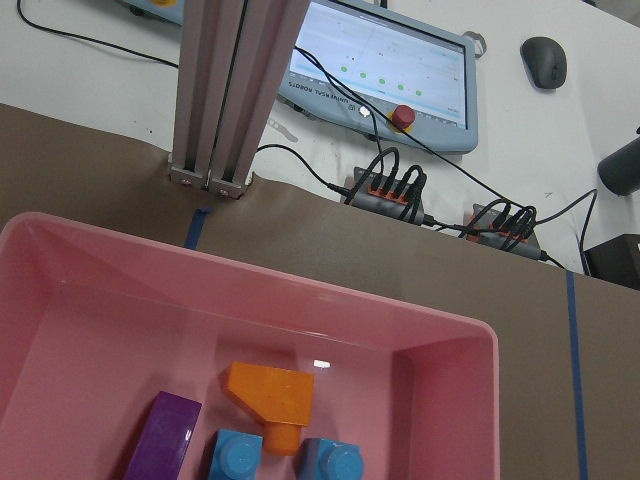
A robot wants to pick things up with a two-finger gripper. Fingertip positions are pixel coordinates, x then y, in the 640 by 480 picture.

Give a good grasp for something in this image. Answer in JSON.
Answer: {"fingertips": [[385, 106], [417, 130]]}

